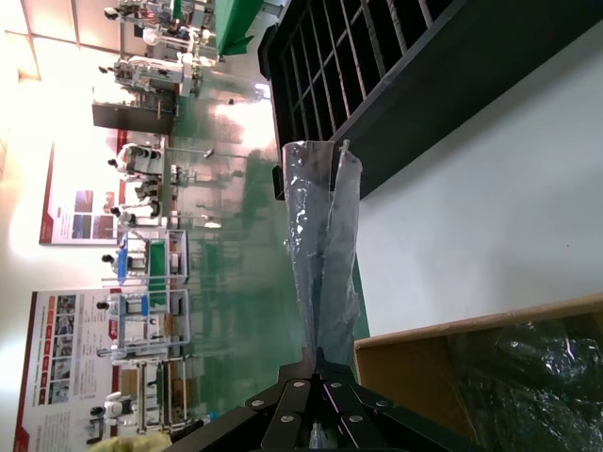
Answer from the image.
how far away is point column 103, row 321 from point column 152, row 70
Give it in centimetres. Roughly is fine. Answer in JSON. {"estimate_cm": 424}
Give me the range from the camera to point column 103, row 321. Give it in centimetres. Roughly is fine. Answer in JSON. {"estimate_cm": 627}
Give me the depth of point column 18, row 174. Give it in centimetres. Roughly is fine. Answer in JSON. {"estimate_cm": 638}
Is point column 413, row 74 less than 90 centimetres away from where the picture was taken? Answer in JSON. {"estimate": true}
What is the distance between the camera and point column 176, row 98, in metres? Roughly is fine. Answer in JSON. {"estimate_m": 6.81}
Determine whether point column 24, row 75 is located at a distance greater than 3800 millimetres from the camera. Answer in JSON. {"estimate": true}
